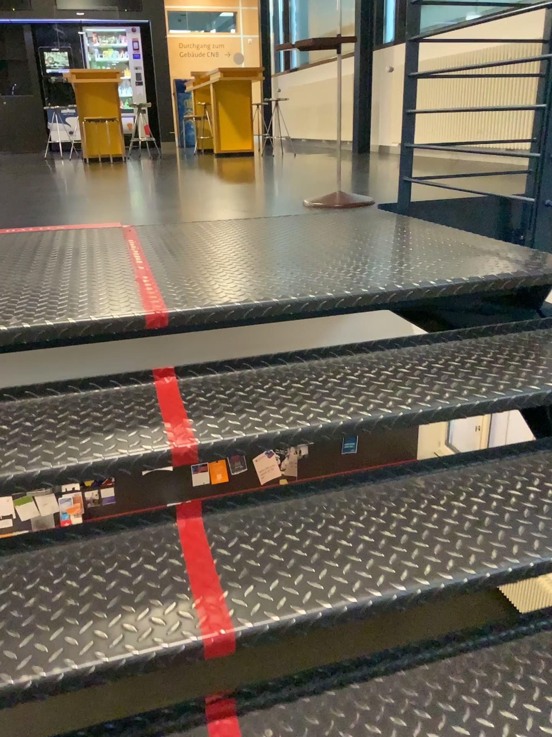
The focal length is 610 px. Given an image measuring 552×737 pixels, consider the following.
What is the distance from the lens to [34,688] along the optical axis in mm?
875

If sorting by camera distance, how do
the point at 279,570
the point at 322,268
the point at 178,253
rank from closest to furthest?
1. the point at 279,570
2. the point at 322,268
3. the point at 178,253

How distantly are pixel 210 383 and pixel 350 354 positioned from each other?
38 cm

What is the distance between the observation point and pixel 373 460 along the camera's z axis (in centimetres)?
130

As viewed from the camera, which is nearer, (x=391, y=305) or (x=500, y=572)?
(x=500, y=572)

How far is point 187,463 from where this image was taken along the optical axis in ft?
3.74

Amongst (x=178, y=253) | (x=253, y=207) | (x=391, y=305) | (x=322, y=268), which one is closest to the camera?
(x=391, y=305)

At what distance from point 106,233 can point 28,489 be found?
130 centimetres

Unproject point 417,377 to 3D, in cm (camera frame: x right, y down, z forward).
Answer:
(32, 4, 138)

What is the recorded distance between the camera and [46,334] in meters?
1.29

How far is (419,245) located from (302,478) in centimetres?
97

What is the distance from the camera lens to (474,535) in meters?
1.13

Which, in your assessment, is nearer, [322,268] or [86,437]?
[86,437]

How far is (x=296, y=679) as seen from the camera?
40.6 inches

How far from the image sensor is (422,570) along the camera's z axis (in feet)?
3.45

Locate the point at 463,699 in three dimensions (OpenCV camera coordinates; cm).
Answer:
(31, 56, 101)

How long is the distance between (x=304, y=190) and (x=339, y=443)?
218 cm

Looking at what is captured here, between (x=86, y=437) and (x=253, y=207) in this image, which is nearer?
(x=86, y=437)

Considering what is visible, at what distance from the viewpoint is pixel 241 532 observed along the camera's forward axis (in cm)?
115

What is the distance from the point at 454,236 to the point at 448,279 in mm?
516

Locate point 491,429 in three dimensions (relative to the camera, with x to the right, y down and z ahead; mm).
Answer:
(483, 153, 1363)

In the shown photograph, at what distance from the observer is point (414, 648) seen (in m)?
1.08

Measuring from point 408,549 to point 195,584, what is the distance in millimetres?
382
